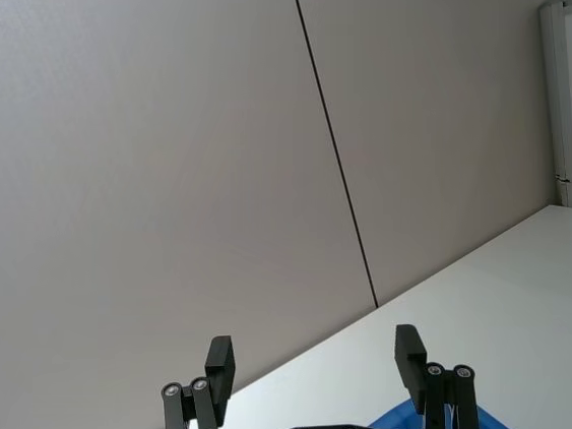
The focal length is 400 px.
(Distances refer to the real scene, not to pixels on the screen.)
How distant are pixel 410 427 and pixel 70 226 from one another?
1.228 ft

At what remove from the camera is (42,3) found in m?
0.383

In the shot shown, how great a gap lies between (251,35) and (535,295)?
49.0cm

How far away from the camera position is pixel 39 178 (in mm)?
403

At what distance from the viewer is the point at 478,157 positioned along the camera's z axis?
0.647 m

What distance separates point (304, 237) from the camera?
0.537 m

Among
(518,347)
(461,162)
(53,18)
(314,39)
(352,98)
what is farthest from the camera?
(461,162)

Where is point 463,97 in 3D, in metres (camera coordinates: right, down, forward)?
(0.279, -0.184, 0.616)

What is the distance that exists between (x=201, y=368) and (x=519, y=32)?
0.712m

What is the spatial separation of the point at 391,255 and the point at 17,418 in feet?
1.632

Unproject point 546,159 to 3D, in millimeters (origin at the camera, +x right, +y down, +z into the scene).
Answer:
(477, -101, 716)

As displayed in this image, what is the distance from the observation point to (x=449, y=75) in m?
0.598

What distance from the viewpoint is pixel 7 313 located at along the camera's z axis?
40.3 cm

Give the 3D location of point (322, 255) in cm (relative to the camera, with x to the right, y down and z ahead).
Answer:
(5.1, 5.7, 55.3)

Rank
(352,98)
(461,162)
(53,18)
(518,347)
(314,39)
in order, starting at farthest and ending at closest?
1. (461,162)
2. (352,98)
3. (314,39)
4. (518,347)
5. (53,18)

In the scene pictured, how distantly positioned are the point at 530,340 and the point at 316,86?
1.296ft

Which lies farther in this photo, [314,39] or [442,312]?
[442,312]

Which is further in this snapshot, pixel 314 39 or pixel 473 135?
pixel 473 135

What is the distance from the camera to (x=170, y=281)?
47.0cm

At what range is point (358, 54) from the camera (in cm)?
53.0

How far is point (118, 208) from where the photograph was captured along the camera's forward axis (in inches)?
17.19

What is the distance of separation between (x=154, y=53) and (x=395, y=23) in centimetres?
32.9

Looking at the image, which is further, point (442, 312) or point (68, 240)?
point (442, 312)
